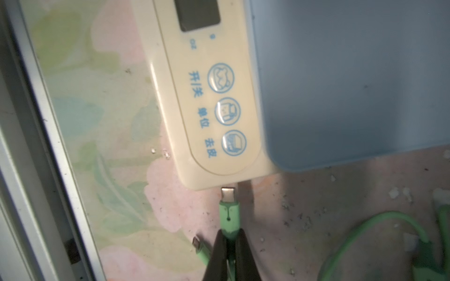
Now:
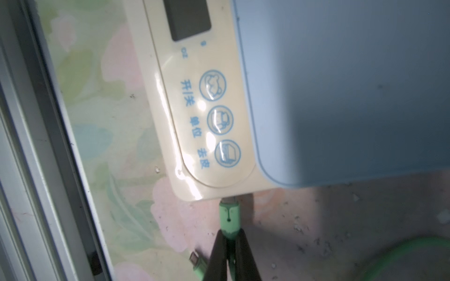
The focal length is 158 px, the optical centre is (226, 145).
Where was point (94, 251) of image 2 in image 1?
[71, 239]
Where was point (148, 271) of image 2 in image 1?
[138, 253]
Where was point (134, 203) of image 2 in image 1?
[125, 184]
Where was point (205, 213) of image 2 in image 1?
[201, 194]
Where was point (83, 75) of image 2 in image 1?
[68, 41]
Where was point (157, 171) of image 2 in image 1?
[152, 151]
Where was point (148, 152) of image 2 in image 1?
[143, 131]
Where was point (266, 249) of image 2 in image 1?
[256, 225]
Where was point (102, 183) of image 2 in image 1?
[88, 163]
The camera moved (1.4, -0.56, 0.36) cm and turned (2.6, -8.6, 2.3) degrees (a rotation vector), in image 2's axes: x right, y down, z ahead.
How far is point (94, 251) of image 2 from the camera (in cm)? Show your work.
Match in image 1: (71, 239)
Lens distortion: small, but non-square pixels can throw off triangulation
Depth: about 13.8 cm
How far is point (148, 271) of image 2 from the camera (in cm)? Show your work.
Match in image 1: (138, 253)
Lens distortion: small, but non-square pixels can throw off triangulation
Depth: about 11.4 cm
